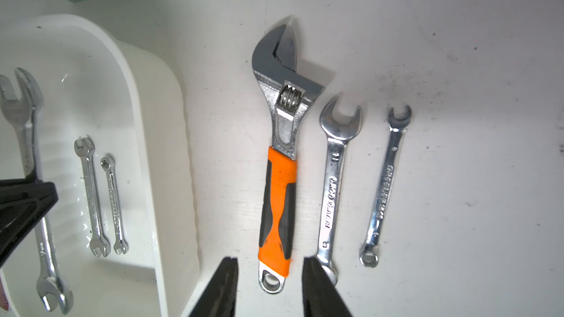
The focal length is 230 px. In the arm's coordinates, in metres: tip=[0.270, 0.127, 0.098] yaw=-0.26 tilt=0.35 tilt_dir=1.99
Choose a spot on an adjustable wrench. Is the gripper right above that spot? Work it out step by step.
Adjustable wrench: at (277, 156)
Going straight down, the gripper lands at: (289, 192)
Gap right in the image ≈ -0.010 m
Gap up in the image ≈ 0.025 m
Image right, in the arm's axes = (cos(yaw), sin(yaw)) = (cos(-0.26), sin(-0.26)) = (0.966, -0.257)
Image up, in the arm's axes = (-sin(yaw), cos(yaw)) = (0.257, 0.966)
Move = gap right × image right + gap up × image up = -0.010 × (0.966, -0.257) + 0.025 × (0.257, 0.966) = (-0.003, 0.027) m
Goal = tip + move = (0.270, 0.127) + (-0.003, 0.027) = (0.267, 0.154) m
Distance to move = √((-0.003)² + 0.027²) = 0.027 m
Lined up (within 0.02 m)? 0.027 ≥ 0.02, so no
